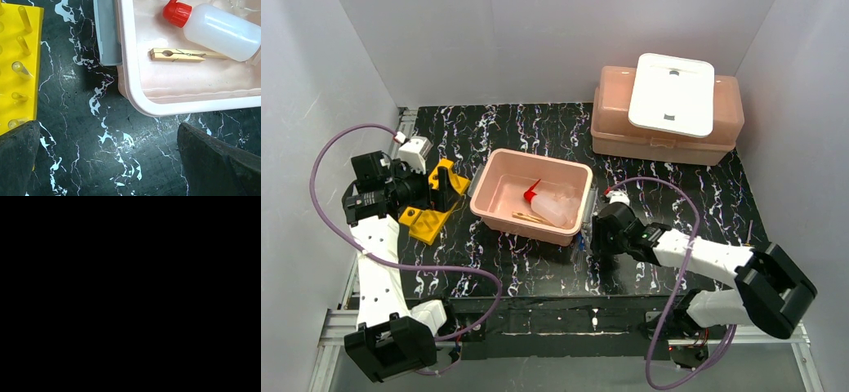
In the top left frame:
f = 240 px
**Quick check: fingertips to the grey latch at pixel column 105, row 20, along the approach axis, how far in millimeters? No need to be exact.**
133mm

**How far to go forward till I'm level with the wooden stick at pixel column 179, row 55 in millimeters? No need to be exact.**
206mm

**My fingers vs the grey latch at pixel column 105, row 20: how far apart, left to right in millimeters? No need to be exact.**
left 4mm

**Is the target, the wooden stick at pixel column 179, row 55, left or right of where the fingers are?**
right

